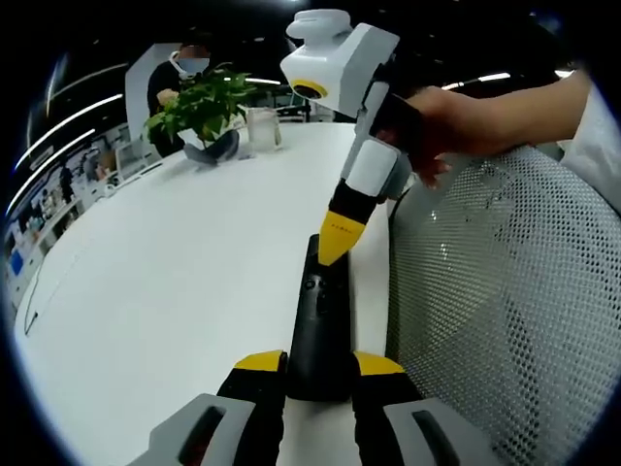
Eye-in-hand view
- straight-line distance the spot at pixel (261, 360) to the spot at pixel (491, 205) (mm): 183
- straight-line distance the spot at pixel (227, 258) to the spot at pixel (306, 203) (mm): 138
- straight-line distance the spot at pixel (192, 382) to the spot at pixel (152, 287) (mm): 122
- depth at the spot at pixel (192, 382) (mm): 101
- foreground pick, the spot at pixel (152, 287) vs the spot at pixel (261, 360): spot at pixel (261, 360)
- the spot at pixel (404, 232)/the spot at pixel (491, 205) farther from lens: spot at pixel (404, 232)
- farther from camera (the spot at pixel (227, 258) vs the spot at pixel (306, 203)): spot at pixel (306, 203)
